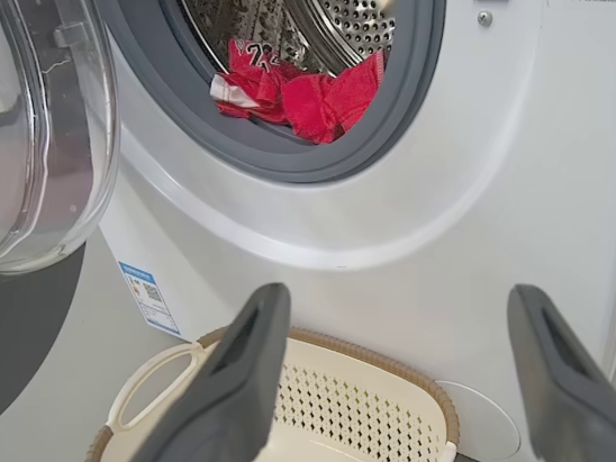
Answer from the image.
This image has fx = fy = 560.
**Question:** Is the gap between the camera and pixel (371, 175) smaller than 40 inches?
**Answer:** Yes

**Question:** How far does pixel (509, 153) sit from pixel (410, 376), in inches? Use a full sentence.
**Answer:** The straight-line distance between pixel (410, 376) and pixel (509, 153) is 9.7 inches.

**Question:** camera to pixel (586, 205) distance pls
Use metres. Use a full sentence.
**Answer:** In this image, the depth of pixel (586, 205) is roughly 0.329 metres.

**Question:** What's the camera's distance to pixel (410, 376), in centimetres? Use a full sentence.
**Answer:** Looking through the camera, pixel (410, 376) is about 50.3 centimetres away.

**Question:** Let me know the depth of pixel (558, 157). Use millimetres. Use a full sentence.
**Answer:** Seen from the camera, pixel (558, 157) lies at a depth of 325 millimetres.

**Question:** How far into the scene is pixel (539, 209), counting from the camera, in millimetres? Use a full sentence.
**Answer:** Seen from the camera, pixel (539, 209) lies at a depth of 350 millimetres.

